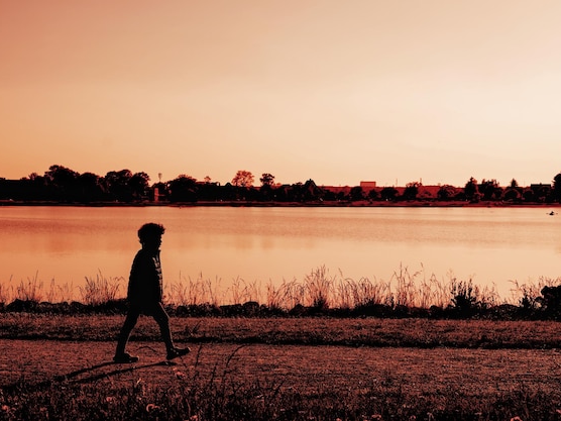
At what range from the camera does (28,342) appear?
530 inches

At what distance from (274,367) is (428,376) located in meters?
2.41

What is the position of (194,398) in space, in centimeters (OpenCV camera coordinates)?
(-102, 223, 821)

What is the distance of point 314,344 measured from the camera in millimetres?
13511

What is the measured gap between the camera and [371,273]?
38523 mm

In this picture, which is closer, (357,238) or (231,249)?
(231,249)

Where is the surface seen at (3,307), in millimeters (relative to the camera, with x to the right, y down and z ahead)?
(-8281, 2897, 20636)

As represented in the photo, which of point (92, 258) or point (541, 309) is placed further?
point (92, 258)

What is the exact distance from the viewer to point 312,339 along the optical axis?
13745 mm

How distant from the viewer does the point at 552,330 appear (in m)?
14.8

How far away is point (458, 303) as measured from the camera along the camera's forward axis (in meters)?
20.0

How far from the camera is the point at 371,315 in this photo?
64.0ft

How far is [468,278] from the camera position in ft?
120

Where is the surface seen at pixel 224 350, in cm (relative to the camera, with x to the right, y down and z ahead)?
(-102, 256, 1260)

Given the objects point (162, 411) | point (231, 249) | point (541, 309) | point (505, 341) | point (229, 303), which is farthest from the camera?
point (231, 249)

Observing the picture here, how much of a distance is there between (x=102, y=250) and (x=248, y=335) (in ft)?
126

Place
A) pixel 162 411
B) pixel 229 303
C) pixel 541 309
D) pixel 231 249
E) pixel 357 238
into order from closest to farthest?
1. pixel 162 411
2. pixel 541 309
3. pixel 229 303
4. pixel 231 249
5. pixel 357 238

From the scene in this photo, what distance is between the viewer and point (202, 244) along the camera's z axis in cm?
5838

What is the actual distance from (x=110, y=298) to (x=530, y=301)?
42.7 ft

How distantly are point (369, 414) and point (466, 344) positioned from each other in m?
5.85

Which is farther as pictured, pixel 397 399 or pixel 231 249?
pixel 231 249

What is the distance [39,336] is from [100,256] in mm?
32688

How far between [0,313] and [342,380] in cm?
1138
